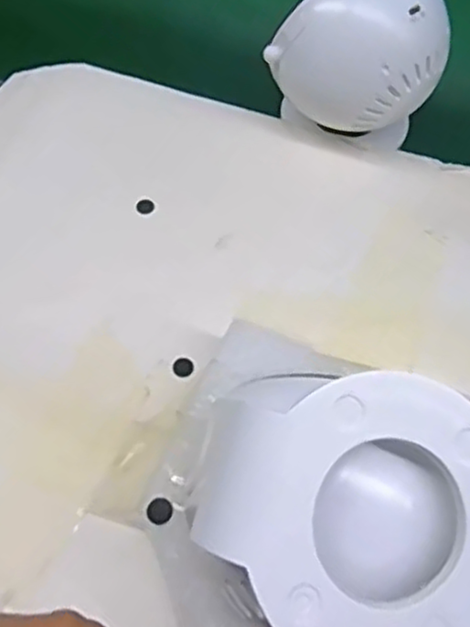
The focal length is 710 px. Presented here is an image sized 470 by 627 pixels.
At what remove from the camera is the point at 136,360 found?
0.376m

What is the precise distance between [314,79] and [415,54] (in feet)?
0.198

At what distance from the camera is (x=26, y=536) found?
1.098 feet

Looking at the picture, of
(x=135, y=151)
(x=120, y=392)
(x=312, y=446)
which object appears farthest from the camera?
(x=135, y=151)

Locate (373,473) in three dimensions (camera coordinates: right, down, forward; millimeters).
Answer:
(45, 50, 235)

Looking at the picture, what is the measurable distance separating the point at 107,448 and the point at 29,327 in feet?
0.269

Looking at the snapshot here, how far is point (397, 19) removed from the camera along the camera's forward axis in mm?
367

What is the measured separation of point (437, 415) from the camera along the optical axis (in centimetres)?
22.4

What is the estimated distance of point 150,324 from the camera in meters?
0.388

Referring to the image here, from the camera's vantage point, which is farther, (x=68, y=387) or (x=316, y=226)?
(x=316, y=226)

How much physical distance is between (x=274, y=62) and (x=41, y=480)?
9.89 inches

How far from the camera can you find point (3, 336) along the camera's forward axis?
1.259ft

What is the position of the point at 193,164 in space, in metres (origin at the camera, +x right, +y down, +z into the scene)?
(-0.026, -0.094, 0.443)

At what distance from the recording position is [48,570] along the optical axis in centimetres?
32.8

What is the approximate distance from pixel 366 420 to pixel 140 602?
151mm

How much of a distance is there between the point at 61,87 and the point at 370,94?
21.1 centimetres

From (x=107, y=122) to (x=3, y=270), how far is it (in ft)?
0.390

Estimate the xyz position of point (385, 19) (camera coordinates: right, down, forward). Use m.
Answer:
(0.082, -0.161, 0.369)

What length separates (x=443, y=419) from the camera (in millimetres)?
223

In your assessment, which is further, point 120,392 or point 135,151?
point 135,151

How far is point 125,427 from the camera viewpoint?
35.6 centimetres

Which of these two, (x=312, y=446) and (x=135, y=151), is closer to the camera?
(x=312, y=446)

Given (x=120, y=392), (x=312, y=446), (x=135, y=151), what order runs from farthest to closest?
(x=135, y=151) > (x=120, y=392) > (x=312, y=446)
